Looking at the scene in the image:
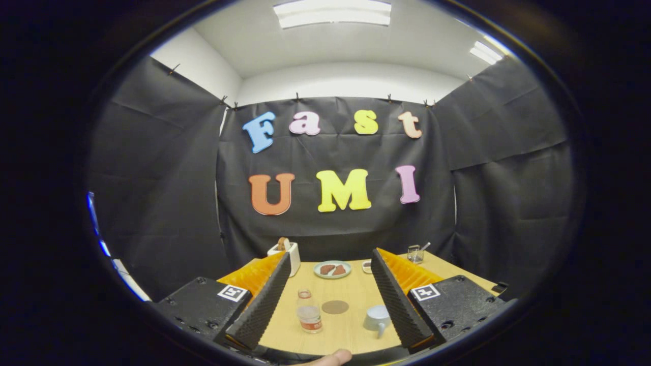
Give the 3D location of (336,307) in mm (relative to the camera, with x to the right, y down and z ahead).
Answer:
(22, 457, 425)

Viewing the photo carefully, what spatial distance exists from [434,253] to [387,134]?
1.106 meters

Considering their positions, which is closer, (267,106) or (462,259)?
(462,259)

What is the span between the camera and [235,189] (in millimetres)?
1041

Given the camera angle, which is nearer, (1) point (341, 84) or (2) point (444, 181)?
(2) point (444, 181)

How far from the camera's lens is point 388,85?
1.309m

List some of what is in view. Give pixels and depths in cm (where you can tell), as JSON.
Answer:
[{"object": "round coaster", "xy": [335, 306], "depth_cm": 43.0}, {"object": "wooden table", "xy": [351, 325]}, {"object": "grey cup", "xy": [377, 318]}, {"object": "juice bottle", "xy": [309, 311], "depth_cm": 27.9}]

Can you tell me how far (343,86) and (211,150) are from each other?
132.2cm

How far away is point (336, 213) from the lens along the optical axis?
3.411 feet

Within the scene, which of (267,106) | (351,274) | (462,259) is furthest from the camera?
(267,106)

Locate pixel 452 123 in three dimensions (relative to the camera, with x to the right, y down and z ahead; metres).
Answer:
(1.031, -0.641, 1.010)

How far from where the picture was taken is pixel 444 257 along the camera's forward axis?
99.6 cm

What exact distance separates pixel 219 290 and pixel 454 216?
1440mm

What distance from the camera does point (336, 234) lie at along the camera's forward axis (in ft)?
3.305

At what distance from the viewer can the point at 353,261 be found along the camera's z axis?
0.854m

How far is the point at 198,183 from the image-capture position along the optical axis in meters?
0.848

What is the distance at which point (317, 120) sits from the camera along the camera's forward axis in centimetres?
116.9

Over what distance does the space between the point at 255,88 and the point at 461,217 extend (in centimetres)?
235.7
